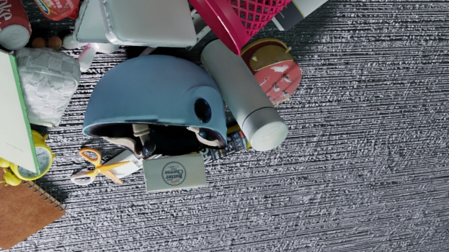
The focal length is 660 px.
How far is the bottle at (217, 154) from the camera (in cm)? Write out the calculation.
Edge pixels: (204, 163), (243, 134)
True size parallel to the image plane ≈ 9.9 cm
Size in pixels = sqrt((243 - 204)^2 + (163 - 134)^2) = 49 px
Depth = focal length * true size / size in pixels = 660 * 9.9 / 49 = 133.3 cm
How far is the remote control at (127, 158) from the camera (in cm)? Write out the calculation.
Edge pixels: (103, 164), (142, 165)
True size parallel to the image plane ≈ 7.7 cm
Size in pixels = sqrt((142 - 103)^2 + (165 - 164)^2) = 39 px
Depth = focal length * true size / size in pixels = 660 * 7.7 / 39 = 130.3 cm
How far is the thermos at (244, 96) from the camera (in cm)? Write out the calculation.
Edge pixels: (207, 44), (276, 147)
True size parallel to the image plane ≈ 21.1 cm
Size in pixels = sqrt((276 - 207)^2 + (147 - 44)^2) = 124 px
Depth = focal length * true size / size in pixels = 660 * 21.1 / 124 = 112.3 cm
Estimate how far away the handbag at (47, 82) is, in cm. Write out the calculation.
Edge pixels: (47, 47), (47, 127)
True size parallel to the image plane ≈ 12.5 cm
Size in pixels = 127 - 47 = 80 px
Depth = focal length * true size / size in pixels = 660 * 12.5 / 80 = 103.1 cm
